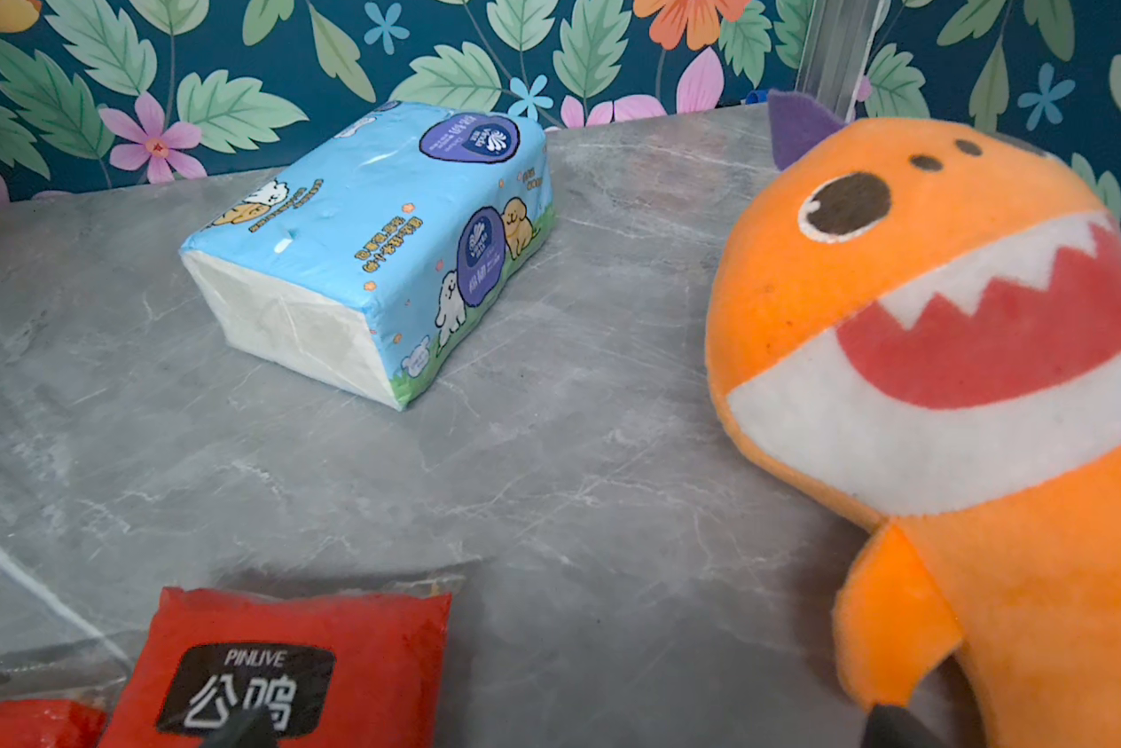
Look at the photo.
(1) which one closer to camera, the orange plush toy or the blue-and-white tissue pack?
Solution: The orange plush toy.
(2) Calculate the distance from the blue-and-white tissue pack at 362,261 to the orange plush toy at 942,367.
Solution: 0.182 m.
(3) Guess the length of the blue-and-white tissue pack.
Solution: 0.157 m.
